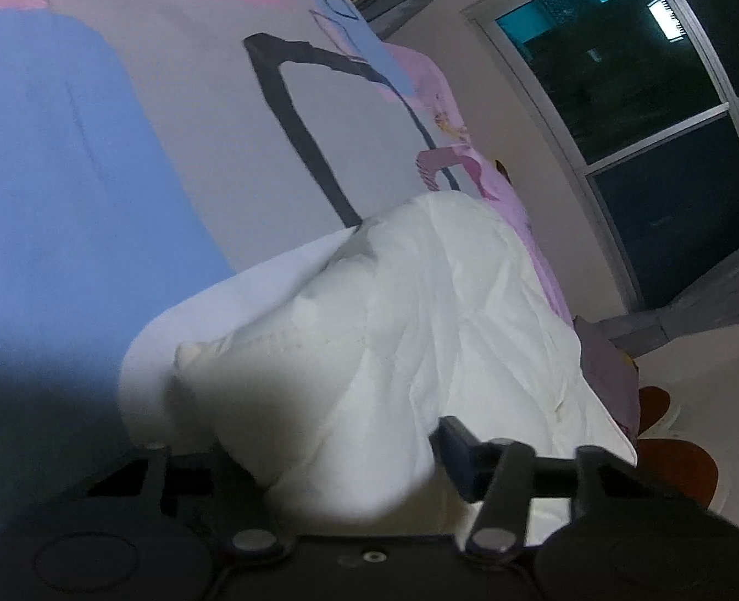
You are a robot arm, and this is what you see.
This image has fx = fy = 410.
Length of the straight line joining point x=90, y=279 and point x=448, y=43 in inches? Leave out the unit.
70.9

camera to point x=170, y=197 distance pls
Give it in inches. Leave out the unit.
5.6

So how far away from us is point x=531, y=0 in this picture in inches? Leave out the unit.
51.3

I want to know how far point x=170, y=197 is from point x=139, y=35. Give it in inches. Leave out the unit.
4.0

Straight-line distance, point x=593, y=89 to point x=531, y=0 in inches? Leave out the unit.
18.6

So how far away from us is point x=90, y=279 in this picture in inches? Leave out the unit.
4.2

